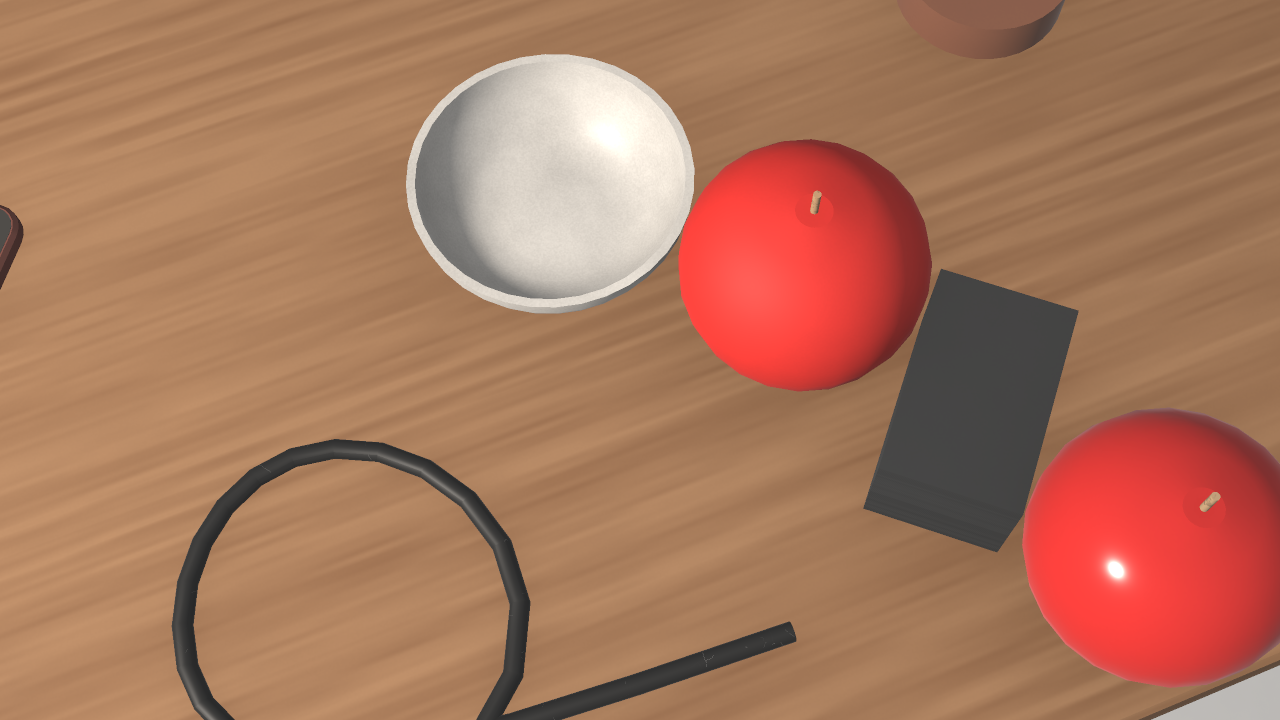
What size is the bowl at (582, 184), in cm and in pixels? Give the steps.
Actual span ≈ 9.7 cm
Edge pixels: (406, 184), (693, 184)
Apparent span = 693 - 406 = 287 px
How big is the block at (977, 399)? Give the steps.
Actual span ≈ 8.1 cm
Edge pixels: (936, 532), (1012, 290)
Apparent span = √((1012 - 936)² + (532 - 290)²) = 254 px
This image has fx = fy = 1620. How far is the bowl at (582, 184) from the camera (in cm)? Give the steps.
Depth = focal length · actual span / apparent span = 1620 · 9.7 / 287 = 54.8 cm
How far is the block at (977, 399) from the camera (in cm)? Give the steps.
Depth = focal length · actual span / apparent span = 1620 · 8.1 / 254 = 51.7 cm
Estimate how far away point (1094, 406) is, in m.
0.55
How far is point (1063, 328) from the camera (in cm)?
51.3
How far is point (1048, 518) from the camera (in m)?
0.47
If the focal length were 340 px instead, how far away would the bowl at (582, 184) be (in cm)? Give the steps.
Depth = focal length · actual span / apparent span = 340 · 9.7 / 287 = 11.5 cm
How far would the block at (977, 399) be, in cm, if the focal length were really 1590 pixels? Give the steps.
Depth = focal length · actual span / apparent span = 1590 · 8.1 / 254 = 50.7 cm
